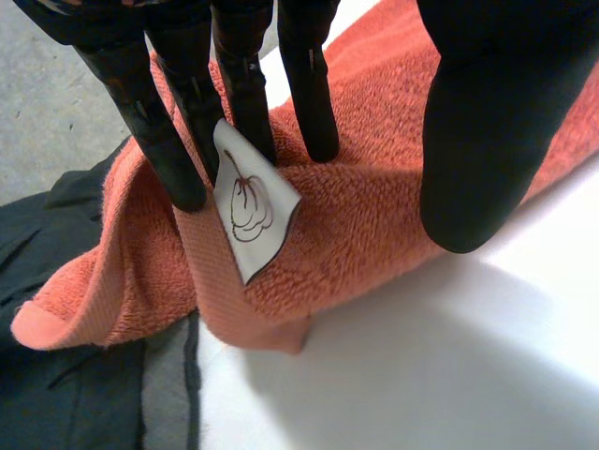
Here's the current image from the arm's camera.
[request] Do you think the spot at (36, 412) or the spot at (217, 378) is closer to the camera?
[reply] The spot at (217, 378).
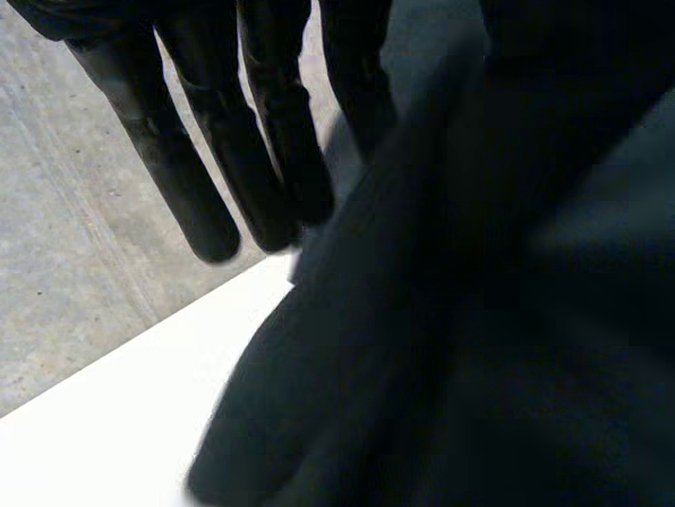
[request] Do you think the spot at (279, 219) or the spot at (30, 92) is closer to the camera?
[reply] The spot at (279, 219).
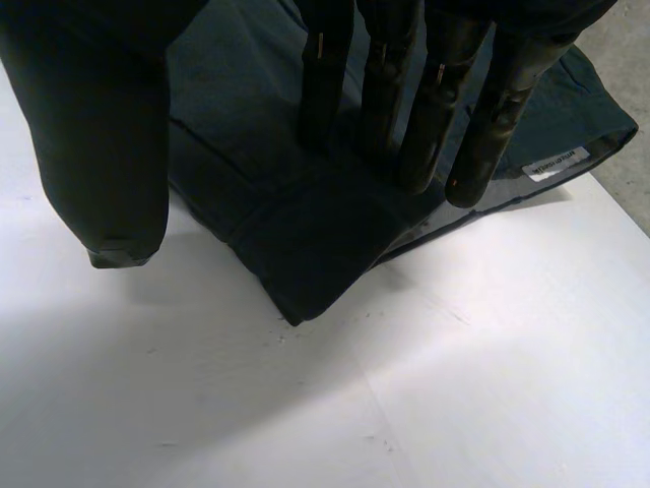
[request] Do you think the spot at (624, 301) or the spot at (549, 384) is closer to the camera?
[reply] The spot at (549, 384).
